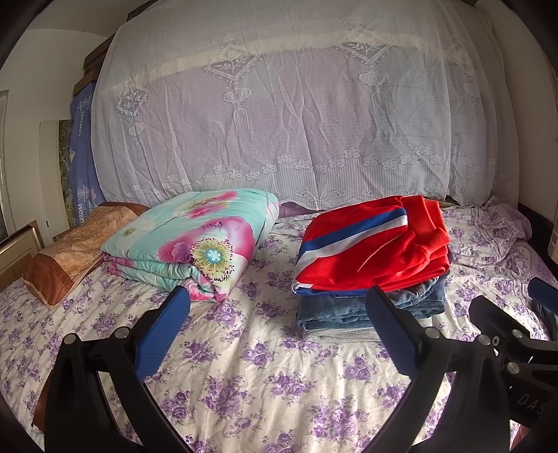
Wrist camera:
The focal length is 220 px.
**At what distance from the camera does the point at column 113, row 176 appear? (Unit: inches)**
Around 30.2 inches

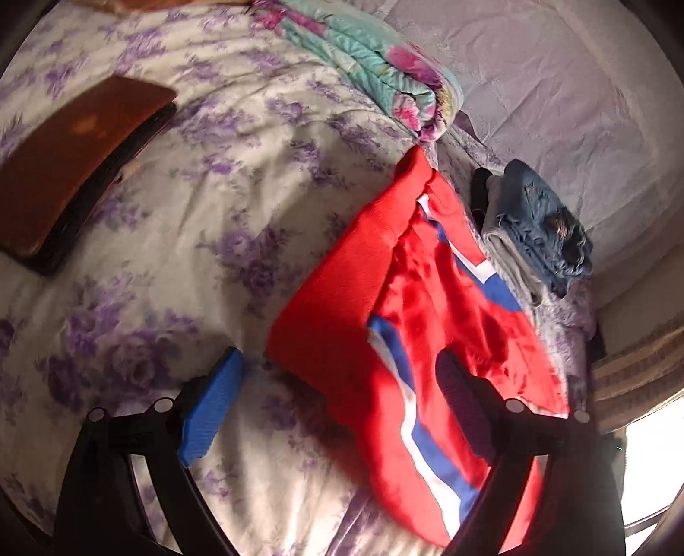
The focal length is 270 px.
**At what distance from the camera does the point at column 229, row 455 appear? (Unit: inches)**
Around 3.2 inches

